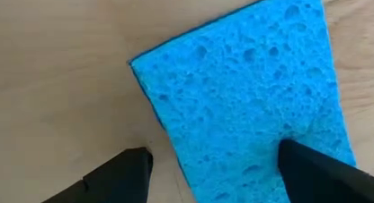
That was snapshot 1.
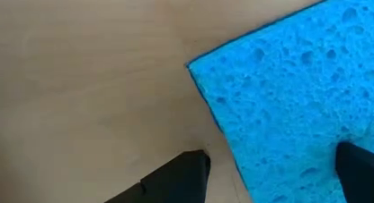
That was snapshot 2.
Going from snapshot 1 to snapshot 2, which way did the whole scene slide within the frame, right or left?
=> Right
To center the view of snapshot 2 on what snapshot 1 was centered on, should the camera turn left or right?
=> Right
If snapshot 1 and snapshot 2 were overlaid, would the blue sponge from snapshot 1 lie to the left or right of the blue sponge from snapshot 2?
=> Left
